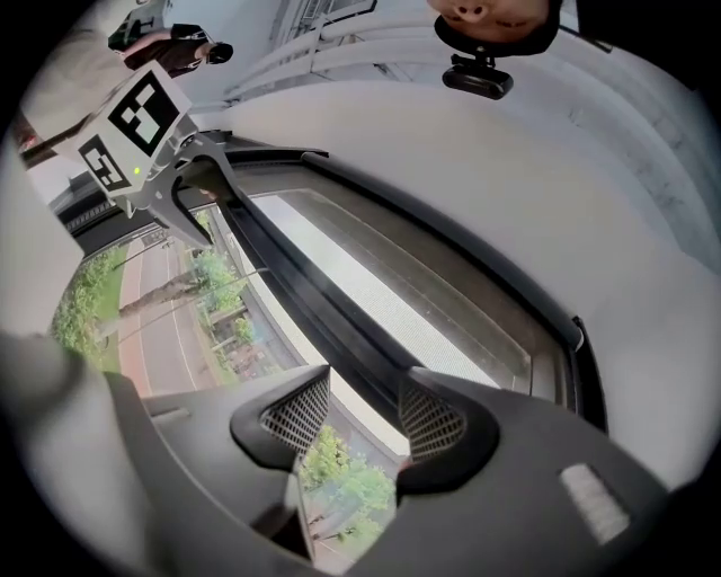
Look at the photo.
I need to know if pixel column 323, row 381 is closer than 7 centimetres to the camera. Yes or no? no
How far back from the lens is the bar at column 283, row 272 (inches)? Close to 5.2 inches.
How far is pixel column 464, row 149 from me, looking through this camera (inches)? Maybe 11.7 inches.
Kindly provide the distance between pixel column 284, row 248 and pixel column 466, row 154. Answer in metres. I'd say 0.443 metres.
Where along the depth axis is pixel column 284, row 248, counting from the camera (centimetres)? Estimated at 13.8 centimetres.
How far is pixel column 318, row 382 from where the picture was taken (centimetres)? Somewhere near 8.5 centimetres.
